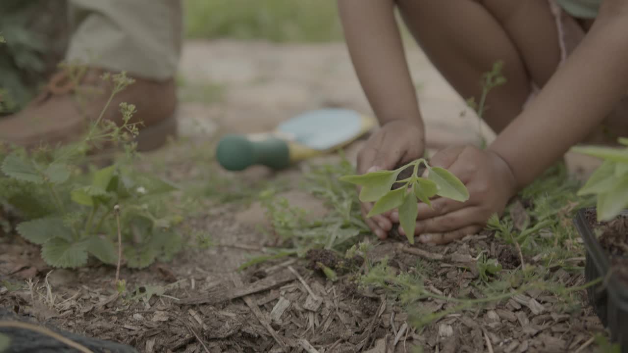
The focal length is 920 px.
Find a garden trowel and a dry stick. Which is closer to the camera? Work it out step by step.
Garden trowel: pixel (294, 139), depth ≈ 143.4 cm
Dry stick: pixel (119, 243), depth ≈ 99.8 cm
Compare the depths: 99.8 < 143.4
Closer to the camera: dry stick
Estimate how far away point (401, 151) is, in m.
1.024
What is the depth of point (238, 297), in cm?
98.8
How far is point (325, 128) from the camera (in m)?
1.499
